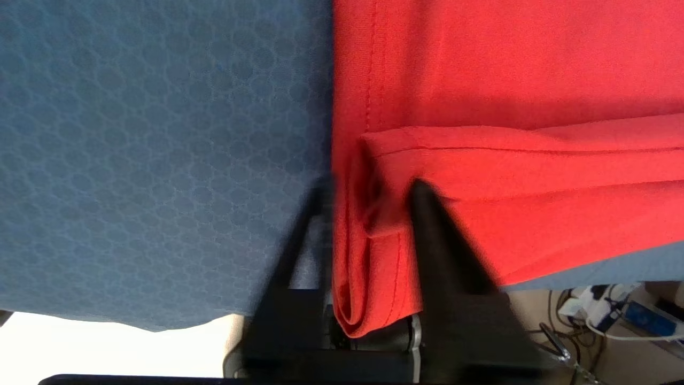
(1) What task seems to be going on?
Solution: Probably folding cloth
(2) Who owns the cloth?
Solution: Can't tell from the photo
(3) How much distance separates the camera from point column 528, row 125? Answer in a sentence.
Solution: From the viewpoint of this photo, point column 528, row 125 is 15.3 centimeters away.
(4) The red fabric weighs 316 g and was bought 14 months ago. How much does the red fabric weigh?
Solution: The red fabric weighs 316 g.
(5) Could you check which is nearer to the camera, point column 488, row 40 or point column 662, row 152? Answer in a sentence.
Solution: Of point column 662, row 152 and point column 488, row 40, the one nearer the lens is point column 488, row 40.
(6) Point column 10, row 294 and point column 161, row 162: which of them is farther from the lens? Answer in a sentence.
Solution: Checking point column 10, row 294 against point column 161, row 162, the farther from the camera turns out to be point column 10, row 294.
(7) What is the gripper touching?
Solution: It appears to be at the edge of a piece of red fabric.
